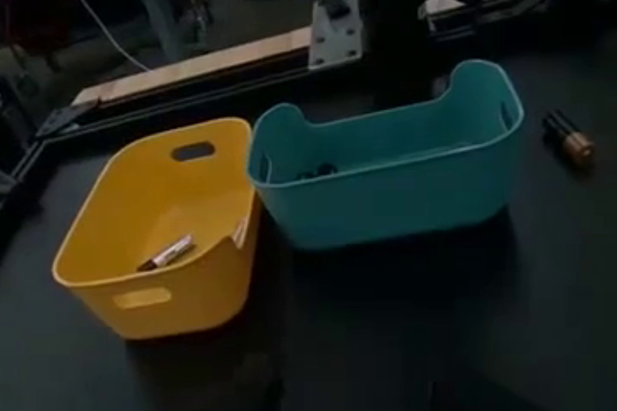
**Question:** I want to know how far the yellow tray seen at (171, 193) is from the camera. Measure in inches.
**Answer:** The yellow tray seen at (171, 193) sits about 16.3 in away.

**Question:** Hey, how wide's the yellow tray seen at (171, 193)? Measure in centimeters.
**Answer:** Best guess: 11.6 cm.

